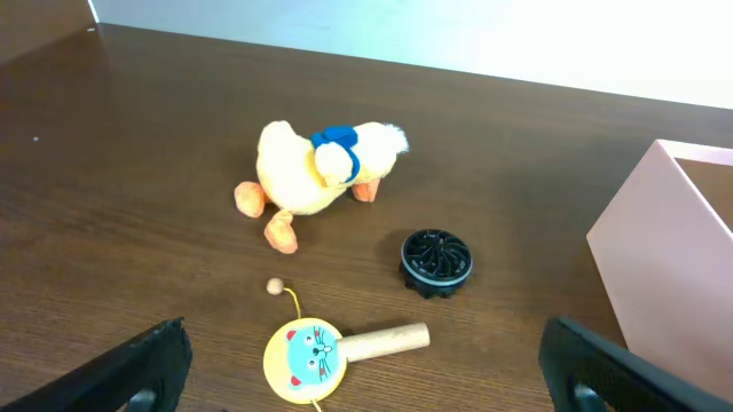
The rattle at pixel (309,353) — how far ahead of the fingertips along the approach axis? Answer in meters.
0.089 m
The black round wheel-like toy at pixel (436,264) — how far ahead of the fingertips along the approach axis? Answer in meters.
0.150 m
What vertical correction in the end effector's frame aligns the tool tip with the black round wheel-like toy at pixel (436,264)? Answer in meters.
0.082 m down
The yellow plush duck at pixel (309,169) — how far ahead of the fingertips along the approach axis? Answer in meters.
0.193 m
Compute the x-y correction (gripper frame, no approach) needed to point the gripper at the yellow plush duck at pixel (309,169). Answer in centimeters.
4.3 cm to the left, then 2.6 cm down
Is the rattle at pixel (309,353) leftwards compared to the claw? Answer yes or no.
Yes
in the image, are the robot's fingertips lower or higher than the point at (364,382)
Higher
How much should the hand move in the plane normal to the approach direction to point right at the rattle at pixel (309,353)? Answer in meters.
0.034 m to the left, then 0.104 m down
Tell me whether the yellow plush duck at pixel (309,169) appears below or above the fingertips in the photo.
Above
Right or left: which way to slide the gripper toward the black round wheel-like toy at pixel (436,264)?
Right
